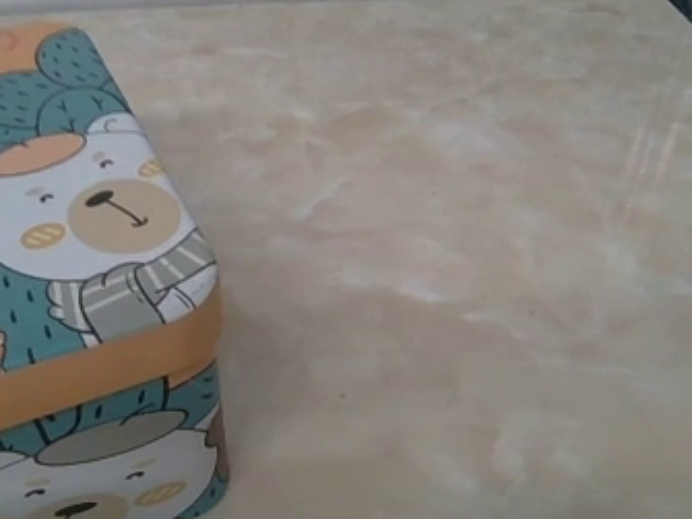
Prompt: Would you say point (569, 408) is behind point (240, 56), depth-wise, from the camera's view?
Response: No.

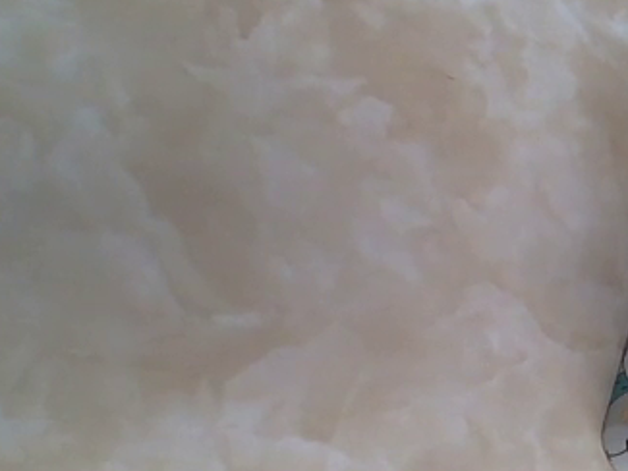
Prompt: Would you say point (116, 385) is behind point (393, 363), depth-wise, from the camera's view?
Response: No.

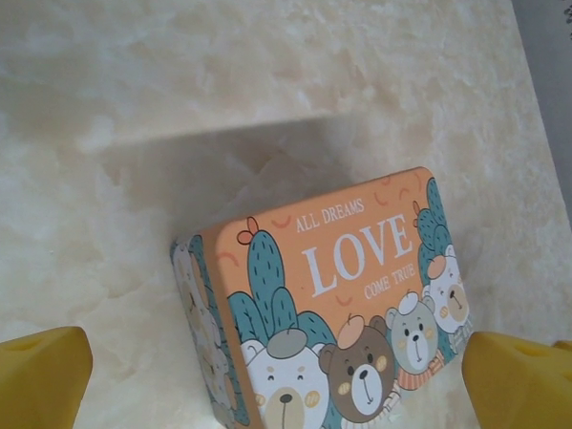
Prompt: Would you say point (103, 350) is behind point (259, 140), depth-wise, from the camera's view?
Response: No.

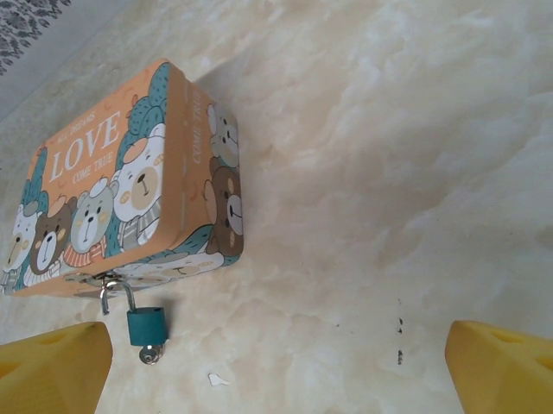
Prompt: Would you say point (84, 381) is behind point (109, 198), depth-wise, from the camera's view?
Response: No.

